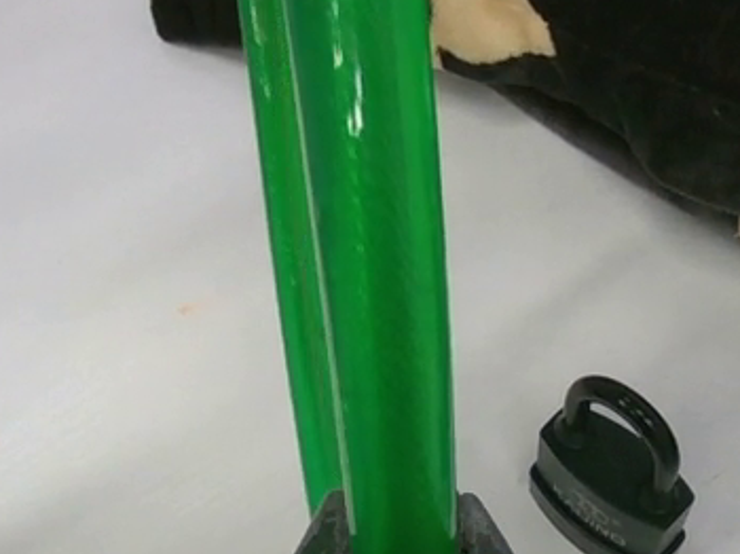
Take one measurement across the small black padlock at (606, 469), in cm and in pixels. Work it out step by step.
Physical size ~ 5.5 cm
Edge pixels: (548, 423), (684, 532)
Apparent size = sqrt((684 - 548)**2 + (532 - 423)**2) = 174 px
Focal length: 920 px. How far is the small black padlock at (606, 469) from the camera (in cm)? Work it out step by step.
Depth = focal length * physical size / apparent size = 920 * 5.5 / 174 = 29.1 cm
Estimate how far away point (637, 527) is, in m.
0.292
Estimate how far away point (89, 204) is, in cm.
43.7
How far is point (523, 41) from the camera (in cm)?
39.6
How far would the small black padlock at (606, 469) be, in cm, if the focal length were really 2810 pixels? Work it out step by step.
Depth = focal length * physical size / apparent size = 2810 * 5.5 / 174 = 88.8 cm
